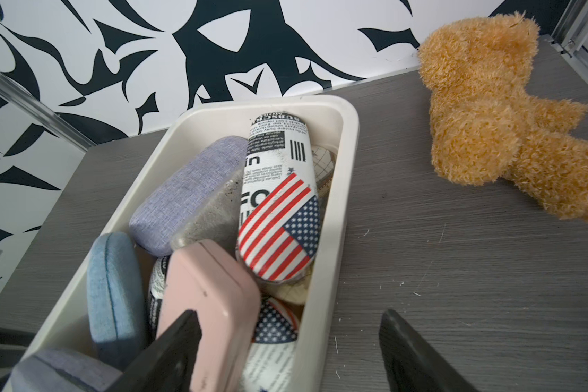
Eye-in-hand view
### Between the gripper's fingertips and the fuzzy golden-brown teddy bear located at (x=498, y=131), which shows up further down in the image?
the gripper's fingertips

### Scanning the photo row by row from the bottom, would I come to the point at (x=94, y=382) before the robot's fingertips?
yes

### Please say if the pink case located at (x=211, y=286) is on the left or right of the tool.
left

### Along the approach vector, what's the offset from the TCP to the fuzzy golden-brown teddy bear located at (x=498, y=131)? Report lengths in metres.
0.124 m

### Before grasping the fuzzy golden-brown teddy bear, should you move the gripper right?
yes

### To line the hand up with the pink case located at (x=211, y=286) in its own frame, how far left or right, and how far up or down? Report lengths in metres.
left by 0.052 m; down by 0.030 m

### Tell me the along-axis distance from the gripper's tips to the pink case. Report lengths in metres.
0.043 m

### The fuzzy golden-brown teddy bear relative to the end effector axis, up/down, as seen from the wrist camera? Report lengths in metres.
up by 0.042 m

